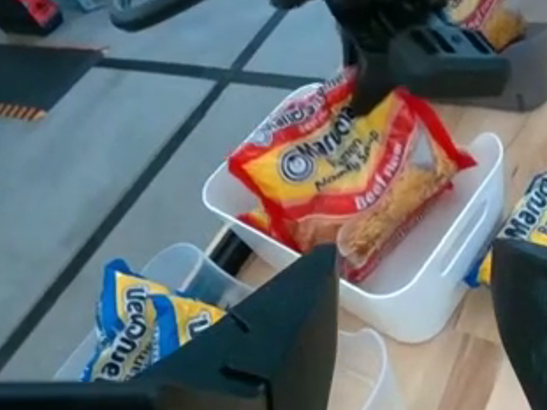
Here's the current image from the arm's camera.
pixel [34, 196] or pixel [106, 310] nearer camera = Pixel [106, 310].
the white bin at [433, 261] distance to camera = 32.0 centimetres.
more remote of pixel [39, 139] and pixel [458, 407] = Pixel [39, 139].
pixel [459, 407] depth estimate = 34.6 centimetres.
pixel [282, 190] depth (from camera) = 38.5 centimetres.
